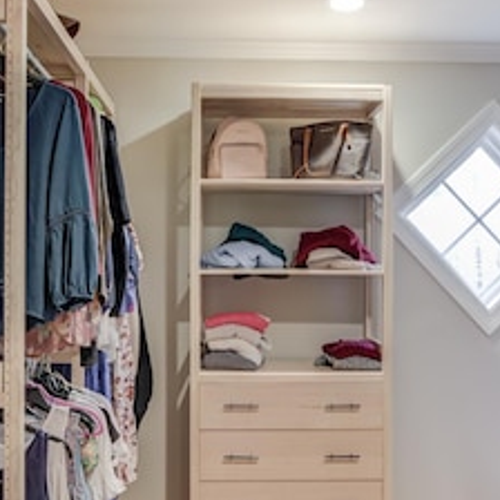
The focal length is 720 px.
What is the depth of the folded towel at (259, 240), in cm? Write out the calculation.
Opposite edges: (226, 235), (286, 255)
Real size ≈ 27.3 cm
Size in pixels = √((286 − 226)² + (255 − 235)²) = 63 px
Depth = focal length × real size ÷ size in pixels = 720 × 27.3 ÷ 63 = 312.0 cm
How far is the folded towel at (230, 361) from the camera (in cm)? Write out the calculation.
Opposite edges: (201, 363), (259, 365)
Real size ≈ 23.8 cm
Size in pixels = √((259 − 201)² + (365 − 363)²) = 58 px
Depth = focal length × real size ÷ size in pixels = 720 × 23.8 ÷ 58 = 295.4 cm
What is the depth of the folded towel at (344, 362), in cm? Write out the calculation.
Opposite edges: (316, 361), (381, 364)
Real size ≈ 26.9 cm
Size in pixels = √((381 − 316)² + (364 − 361)²) = 65 px
Depth = focal length × real size ÷ size in pixels = 720 × 26.9 ÷ 65 = 298.0 cm
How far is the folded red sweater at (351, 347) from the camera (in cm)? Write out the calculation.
Opposite edges: (321, 347), (380, 349)
Real size ≈ 24.5 cm
Size in pixels = √((380 − 321)² + (349 − 347)²) = 59 px
Depth = focal length × real size ÷ size in pixels = 720 × 24.5 ÷ 59 = 299.0 cm
